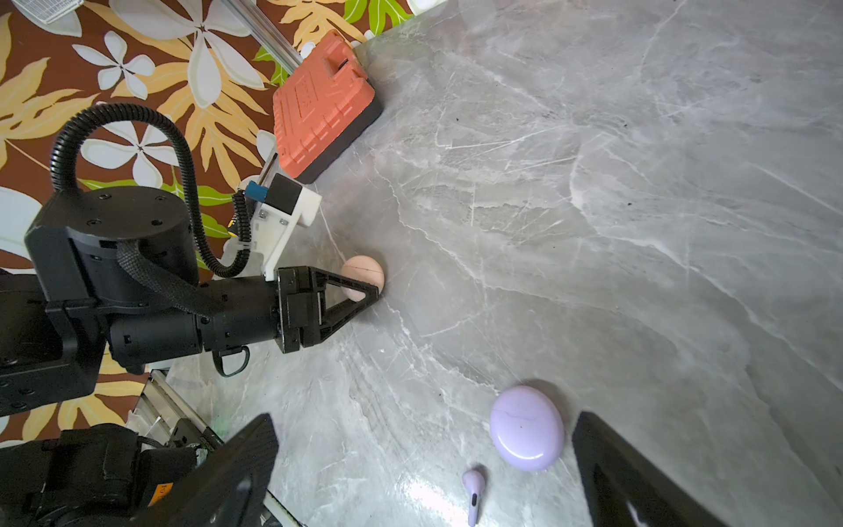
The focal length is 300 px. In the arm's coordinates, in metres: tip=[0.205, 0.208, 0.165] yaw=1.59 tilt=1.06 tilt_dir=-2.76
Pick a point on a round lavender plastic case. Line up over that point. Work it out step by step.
Round lavender plastic case: at (527, 428)
Where the gripper would land: (531, 432)
Offset right in the picture ≈ -0.002 m
Offset up in the picture ≈ 0.002 m
Picture right, in the arm's axes = (cos(yaw), sin(yaw)) = (cos(1.59), sin(1.59)) = (-0.019, 1.000)
Picture up, in the arm's axes = (-sin(yaw), cos(yaw)) = (-1.000, -0.019)
Move = offset right × picture right + offset up × picture up = -0.002 × (-0.019, 1.000) + 0.002 × (-1.000, -0.019) = (-0.002, -0.002) m
New position = tip + move = (0.205, 0.208) + (-0.002, -0.002) = (0.203, 0.206) m
Distance to move = √((-0.002)² + (-0.002)²) = 0.003 m
Lined up already (within 0.02 m)? 0.003 < 0.02, so yes
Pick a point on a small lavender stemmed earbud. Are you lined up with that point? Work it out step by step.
Small lavender stemmed earbud: at (473, 493)
Where the gripper would land: (531, 432)
Offset right in the picture ≈ -0.048 m
Offset up in the picture ≈ -0.036 m
Picture right, in the arm's axes = (cos(yaw), sin(yaw)) = (cos(1.59), sin(1.59)) = (-0.019, 1.000)
Picture up, in the arm's axes = (-sin(yaw), cos(yaw)) = (-1.000, -0.019)
Move = offset right × picture right + offset up × picture up = -0.048 × (-0.019, 1.000) + (-0.036) × (-1.000, -0.019) = (0.037, -0.047) m
New position = tip + move = (0.205, 0.208) + (0.037, -0.047) = (0.242, 0.161) m
Distance to move = √(0.037² + (-0.047)²) = 0.060 m
Lined up (within 0.02 m)? 0.060 ≥ 0.02, so no
